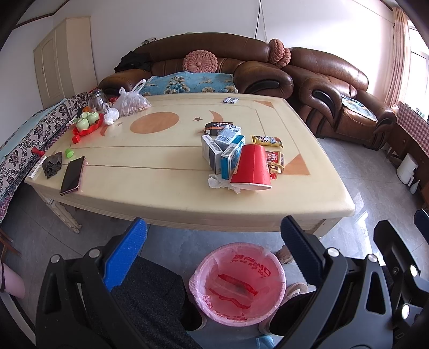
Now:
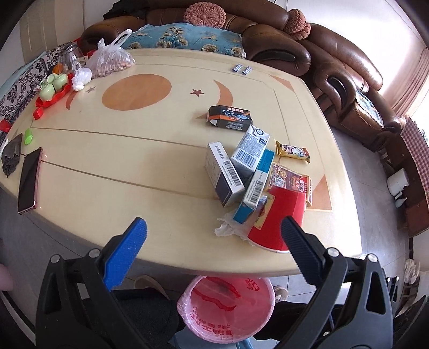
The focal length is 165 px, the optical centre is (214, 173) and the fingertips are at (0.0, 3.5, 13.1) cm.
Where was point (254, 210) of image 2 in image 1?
[230, 163]
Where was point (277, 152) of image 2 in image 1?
[253, 141]
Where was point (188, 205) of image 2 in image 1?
[192, 175]
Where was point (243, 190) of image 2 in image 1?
[222, 152]
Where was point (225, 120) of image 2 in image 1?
[215, 129]
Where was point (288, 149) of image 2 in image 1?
[260, 138]
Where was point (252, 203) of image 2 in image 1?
[226, 155]
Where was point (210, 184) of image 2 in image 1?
[207, 163]
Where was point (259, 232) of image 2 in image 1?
[236, 175]
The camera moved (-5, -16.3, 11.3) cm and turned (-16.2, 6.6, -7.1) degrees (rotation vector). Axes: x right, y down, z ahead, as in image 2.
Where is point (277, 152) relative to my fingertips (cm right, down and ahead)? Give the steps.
In image 1: (253, 141)
Lens distortion: small
With the camera's turn undone = (253, 141) rotated by (16.2, -6.6, 7.1) degrees = (243, 94)
Shift in y = 94 - 152 = -58 px
Pixels from centre = 94 - 173 = -79 px
Depth = (focal length * move down - pixels from centre * move ahead) / shift = (165 * (-16.3) - (-79) * 11.3) / (-58) = (-2689.5 - (-892.7)) / (-58) = -1796.8 / (-58) = 31.0 cm
Right of the camera ≈ 12.4 cm
Down from the camera ≈ -4.2 cm
From the fingertips = (right, down, depth) - fingertips = (12.4, -4.2, 31.0) - (0.0, 3.5, 13.1) = (12.4, -7.7, 17.9) cm
Would closing now pinch that exact spot? no
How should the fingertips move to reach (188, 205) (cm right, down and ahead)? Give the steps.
In image 1: (192, 175)
Lens distortion: small
With the camera's turn undone = (192, 175) rotated by (16.2, -6.6, 7.1) degrees = (174, 123)
Shift in y = 123 - 205 = -82 px
Pixels from centre = 123 - 173 = -50 px
Depth = (focal length * move down - pixels from centre * move ahead) / shift = (165 * (-16.3) - (-50) * 11.3) / (-82) = (-2689.5 - (-565)) / (-82) = -2124.5 / (-82) = 25.9 cm
Right of the camera ≈ -4.2 cm
Down from the camera ≈ 5.2 cm
From the fingertips = (right, down, depth) - fingertips = (-4.2, 5.2, 25.9) - (0.0, 3.5, 13.1) = (-4.2, 1.7, 12.8) cm
Would closing now pinch that exact spot? no
